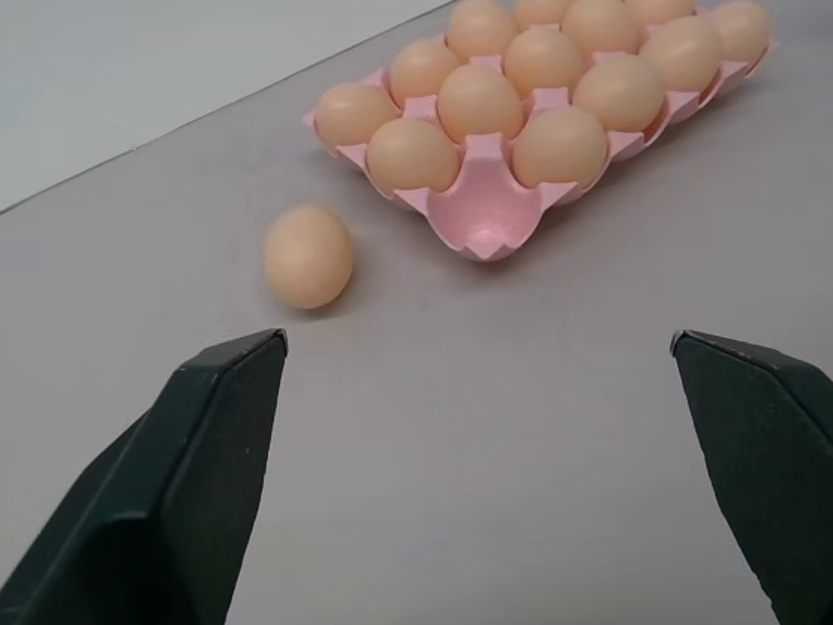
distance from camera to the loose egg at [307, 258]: 9 in.
